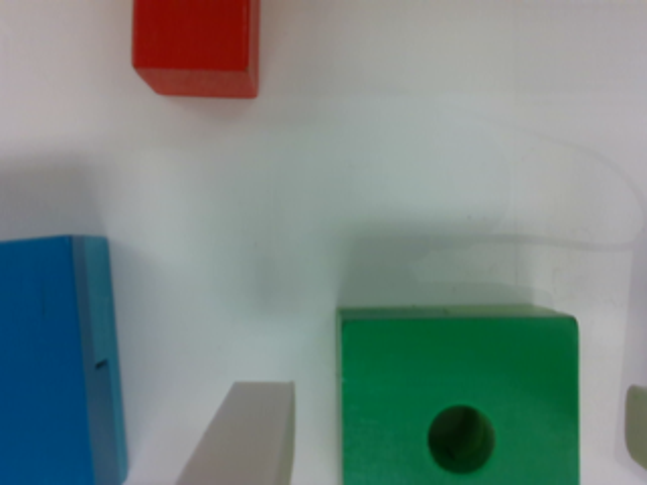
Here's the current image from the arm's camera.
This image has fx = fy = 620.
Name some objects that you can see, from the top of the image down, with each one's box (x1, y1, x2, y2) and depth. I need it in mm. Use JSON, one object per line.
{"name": "red block", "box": [133, 0, 259, 97], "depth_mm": 155}
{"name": "blue block", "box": [0, 236, 127, 485], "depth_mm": 154}
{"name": "green block", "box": [338, 307, 580, 485], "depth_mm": 156}

